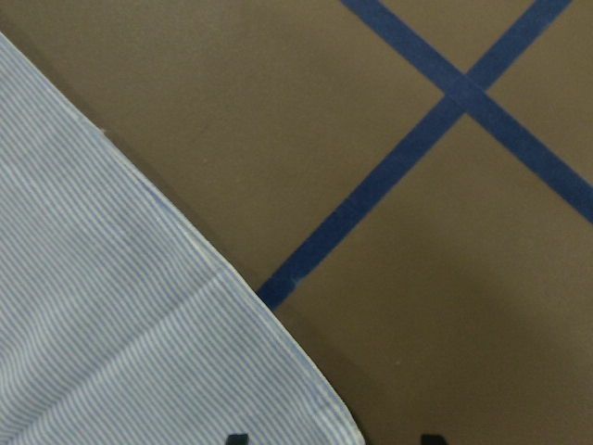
How far does the camera sit from the surface at <503, 123>? Measure in mm. Answer: 160 millimeters
Work out how far the surface at <359, 323> is from the camera's viewpoint. Measure in mm. Answer: 161 millimeters
Please give distance of the surface at <58, 154> from the surface at <222, 118>. Measure in mm. Answer: 70 millimeters
i need the depth for the surface at <174, 304>
Measure in mm. Answer: 166 millimeters
